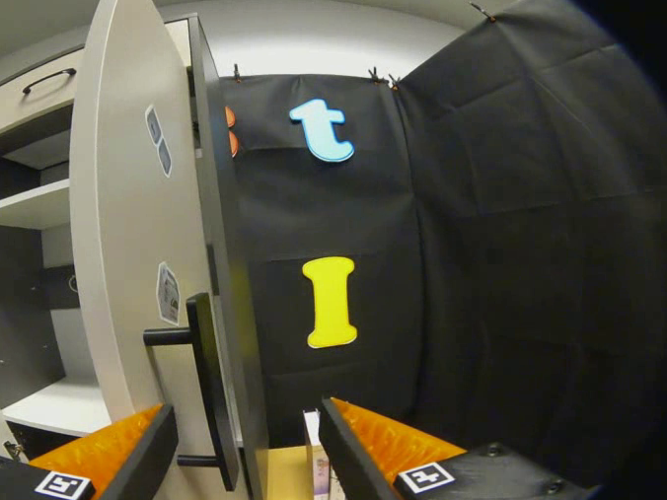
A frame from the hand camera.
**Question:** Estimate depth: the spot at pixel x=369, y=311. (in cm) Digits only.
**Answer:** 97.0

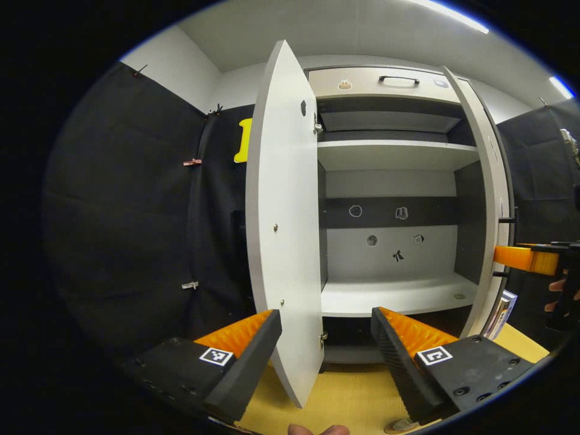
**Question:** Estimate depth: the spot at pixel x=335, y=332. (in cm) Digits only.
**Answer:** 54.5

